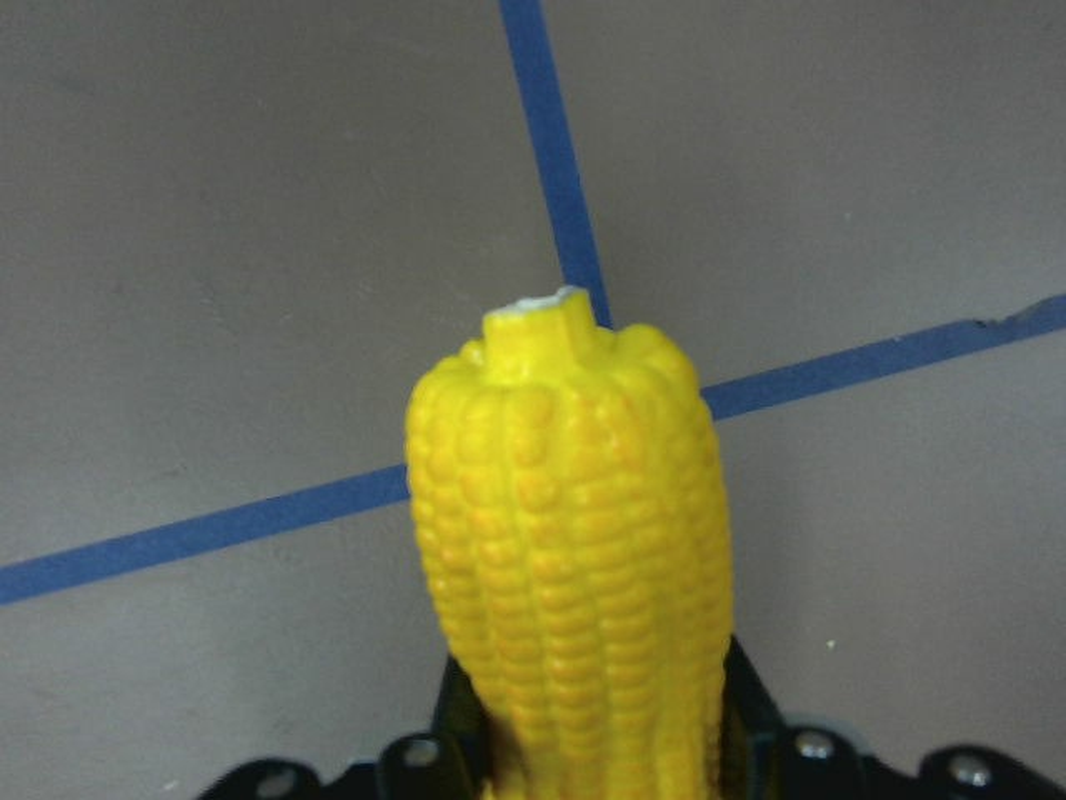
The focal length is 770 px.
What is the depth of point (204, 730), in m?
0.215
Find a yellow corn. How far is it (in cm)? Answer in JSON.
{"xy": [567, 550], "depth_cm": 10.3}
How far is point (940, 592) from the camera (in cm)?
22.9
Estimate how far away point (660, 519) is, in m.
0.105
